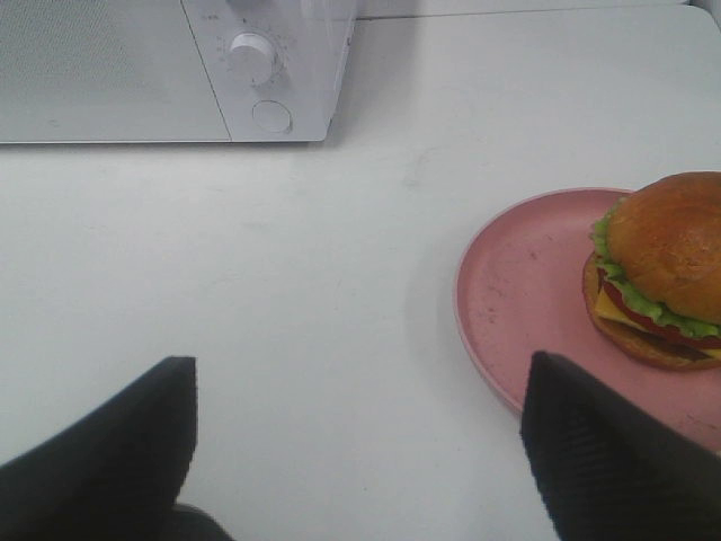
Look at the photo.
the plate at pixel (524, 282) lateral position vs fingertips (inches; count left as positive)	-5.0
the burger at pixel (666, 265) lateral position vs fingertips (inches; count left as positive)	-6.8
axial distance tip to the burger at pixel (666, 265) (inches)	7.2
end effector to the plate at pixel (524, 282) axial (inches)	10.9
